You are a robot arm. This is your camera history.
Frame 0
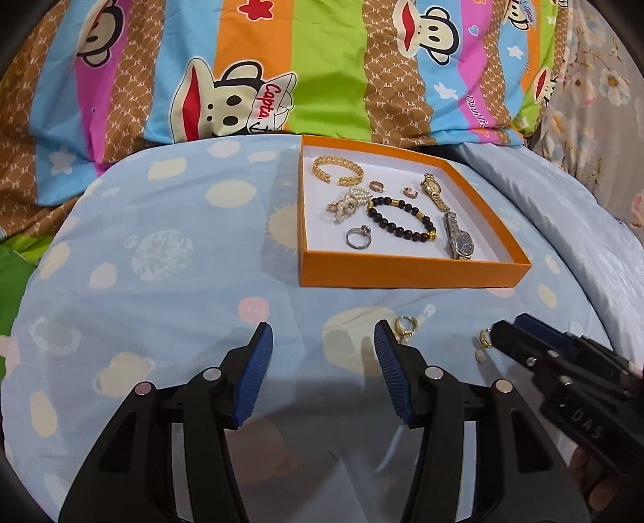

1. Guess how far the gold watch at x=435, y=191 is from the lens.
Approximately 10.6 inches.
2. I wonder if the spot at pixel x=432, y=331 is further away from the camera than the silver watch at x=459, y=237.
No.
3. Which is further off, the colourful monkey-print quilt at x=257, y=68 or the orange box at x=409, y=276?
the colourful monkey-print quilt
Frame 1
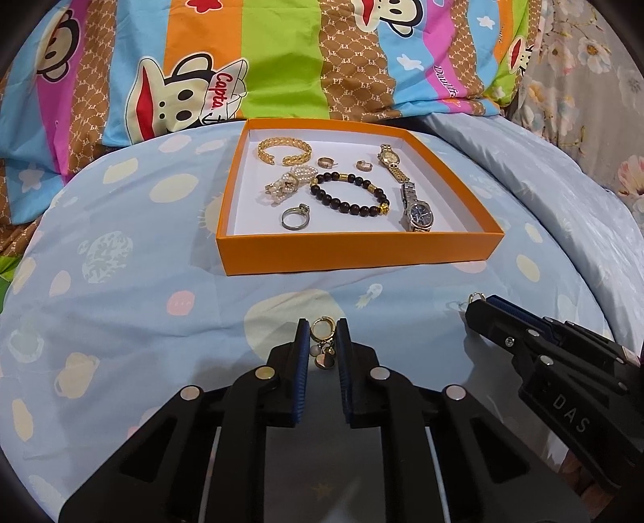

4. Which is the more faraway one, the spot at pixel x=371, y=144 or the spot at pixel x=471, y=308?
The spot at pixel x=371, y=144 lies farther out.
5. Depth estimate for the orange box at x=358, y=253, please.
I'd say 5.7 inches.
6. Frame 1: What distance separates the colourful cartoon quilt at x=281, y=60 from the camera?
Maybe 12.3 inches.
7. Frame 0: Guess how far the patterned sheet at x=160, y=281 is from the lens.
Roughly 5.6 inches from the viewpoint.
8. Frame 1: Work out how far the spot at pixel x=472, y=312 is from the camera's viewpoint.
5.0 inches.
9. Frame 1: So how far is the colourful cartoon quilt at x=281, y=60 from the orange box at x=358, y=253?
It's about 15.1 inches.
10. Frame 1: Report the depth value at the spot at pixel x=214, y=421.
Somewhere near 2.5 inches.
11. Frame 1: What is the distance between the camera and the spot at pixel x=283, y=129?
I'd say 10.3 inches.
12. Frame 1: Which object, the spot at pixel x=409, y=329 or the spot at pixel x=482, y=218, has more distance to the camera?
The spot at pixel x=482, y=218 is more distant.
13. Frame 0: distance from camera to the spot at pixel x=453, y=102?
Its depth is about 16.1 inches.
